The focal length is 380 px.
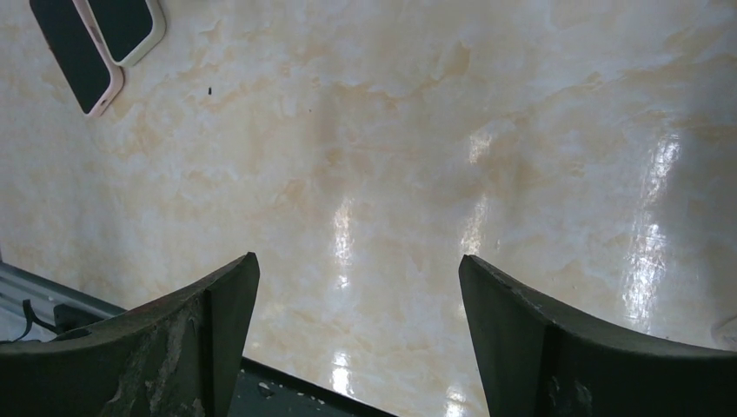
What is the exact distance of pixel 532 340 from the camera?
8.6 cm

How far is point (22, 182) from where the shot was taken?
50.7 cm

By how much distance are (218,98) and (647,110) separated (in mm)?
315

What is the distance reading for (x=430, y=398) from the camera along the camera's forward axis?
0.967ft

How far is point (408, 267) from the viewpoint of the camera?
282 mm

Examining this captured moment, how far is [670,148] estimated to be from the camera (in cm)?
20.1

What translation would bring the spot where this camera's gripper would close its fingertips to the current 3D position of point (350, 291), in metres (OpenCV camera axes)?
(-0.011, 0.045, 0.160)

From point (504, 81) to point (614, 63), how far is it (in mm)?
58

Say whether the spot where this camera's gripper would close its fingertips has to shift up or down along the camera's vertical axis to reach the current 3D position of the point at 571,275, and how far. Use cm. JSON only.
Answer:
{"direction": "down", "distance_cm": 2.0}

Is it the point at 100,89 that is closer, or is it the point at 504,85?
the point at 504,85

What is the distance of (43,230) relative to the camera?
0.507 metres

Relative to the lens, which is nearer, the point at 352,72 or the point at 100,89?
the point at 352,72

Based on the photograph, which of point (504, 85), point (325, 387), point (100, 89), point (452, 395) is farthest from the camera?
point (100, 89)

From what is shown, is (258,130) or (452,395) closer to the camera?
(452,395)

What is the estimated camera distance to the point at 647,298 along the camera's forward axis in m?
0.219

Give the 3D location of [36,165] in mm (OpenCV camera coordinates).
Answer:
(-432, -59, 483)

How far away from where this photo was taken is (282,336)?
0.351 meters

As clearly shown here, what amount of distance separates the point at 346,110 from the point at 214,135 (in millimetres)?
138

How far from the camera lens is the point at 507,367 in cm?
10.1

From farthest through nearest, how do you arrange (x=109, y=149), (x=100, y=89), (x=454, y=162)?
(x=109, y=149) > (x=100, y=89) > (x=454, y=162)

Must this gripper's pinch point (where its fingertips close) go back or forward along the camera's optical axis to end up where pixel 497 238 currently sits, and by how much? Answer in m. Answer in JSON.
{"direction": "forward", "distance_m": 0.101}

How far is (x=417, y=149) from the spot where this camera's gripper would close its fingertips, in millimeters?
135

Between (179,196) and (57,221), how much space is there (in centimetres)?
24.6

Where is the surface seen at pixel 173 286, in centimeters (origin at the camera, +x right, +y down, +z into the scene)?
(-21.3, 8.2, 40.7)

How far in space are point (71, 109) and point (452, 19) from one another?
0.440m

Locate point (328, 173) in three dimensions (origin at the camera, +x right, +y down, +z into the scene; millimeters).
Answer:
(-32, -30, 297)

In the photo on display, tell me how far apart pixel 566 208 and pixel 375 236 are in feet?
0.435
